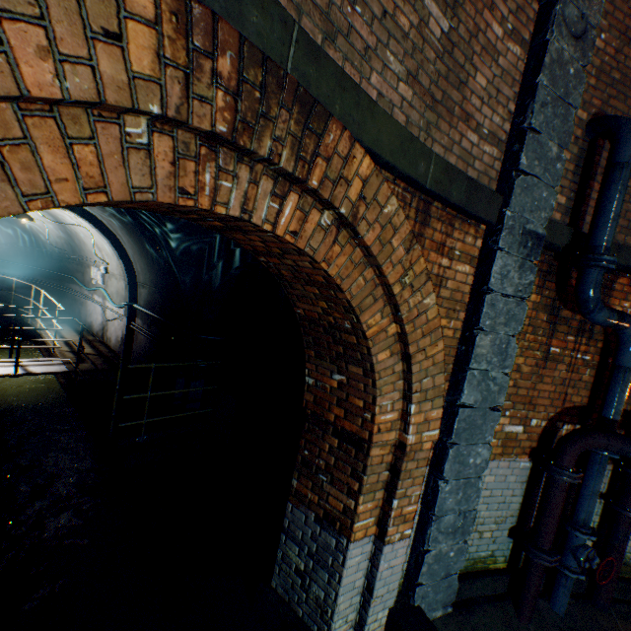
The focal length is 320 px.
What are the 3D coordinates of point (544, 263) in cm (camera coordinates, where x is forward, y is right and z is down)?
(358, 260, -59)

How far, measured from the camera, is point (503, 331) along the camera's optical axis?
3.19 m

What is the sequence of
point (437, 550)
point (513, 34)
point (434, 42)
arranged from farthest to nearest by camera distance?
point (437, 550)
point (513, 34)
point (434, 42)

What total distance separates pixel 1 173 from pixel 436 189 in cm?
254

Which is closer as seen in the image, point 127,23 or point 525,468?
point 127,23

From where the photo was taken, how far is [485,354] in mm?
3123

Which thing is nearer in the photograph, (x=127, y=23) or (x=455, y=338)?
(x=127, y=23)

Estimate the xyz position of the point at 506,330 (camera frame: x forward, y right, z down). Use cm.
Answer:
(320, 194, 16)

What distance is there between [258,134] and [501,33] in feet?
9.42

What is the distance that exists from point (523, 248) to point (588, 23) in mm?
2198

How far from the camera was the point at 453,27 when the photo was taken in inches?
96.7

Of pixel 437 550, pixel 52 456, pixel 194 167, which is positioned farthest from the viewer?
pixel 52 456

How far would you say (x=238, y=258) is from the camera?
18.6 ft

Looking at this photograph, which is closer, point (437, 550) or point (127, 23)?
point (127, 23)

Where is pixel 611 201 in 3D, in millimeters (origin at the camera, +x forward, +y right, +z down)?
(3152, 2960, -1138)

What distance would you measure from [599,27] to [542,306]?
2996 mm

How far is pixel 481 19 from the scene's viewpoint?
8.59 feet

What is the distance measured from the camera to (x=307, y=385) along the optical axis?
334 centimetres

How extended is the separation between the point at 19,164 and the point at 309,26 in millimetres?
1536

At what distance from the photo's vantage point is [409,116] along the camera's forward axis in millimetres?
2342

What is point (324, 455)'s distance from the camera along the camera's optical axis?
10.5ft

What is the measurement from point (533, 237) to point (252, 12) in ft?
10.2

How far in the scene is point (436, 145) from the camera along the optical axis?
102 inches
